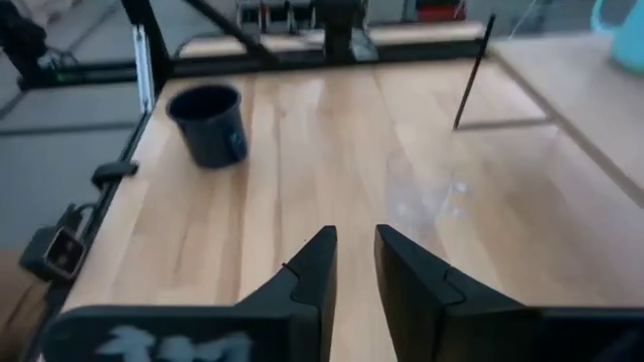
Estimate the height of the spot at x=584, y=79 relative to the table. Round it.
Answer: Approximately 15 centimeters
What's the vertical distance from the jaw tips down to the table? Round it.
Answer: Approximately 24 centimeters
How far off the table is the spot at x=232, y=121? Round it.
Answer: Approximately 7 centimeters
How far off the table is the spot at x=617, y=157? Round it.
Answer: Approximately 15 centimeters
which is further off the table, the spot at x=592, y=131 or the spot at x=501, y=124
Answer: The spot at x=592, y=131
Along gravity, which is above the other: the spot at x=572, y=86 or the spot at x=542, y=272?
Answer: The spot at x=572, y=86
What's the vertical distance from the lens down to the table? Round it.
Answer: Approximately 33 centimeters
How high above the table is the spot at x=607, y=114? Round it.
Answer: Approximately 15 centimeters
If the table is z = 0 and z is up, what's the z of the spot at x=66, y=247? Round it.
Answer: Approximately 3 centimeters
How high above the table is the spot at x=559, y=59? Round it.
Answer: Approximately 15 centimeters
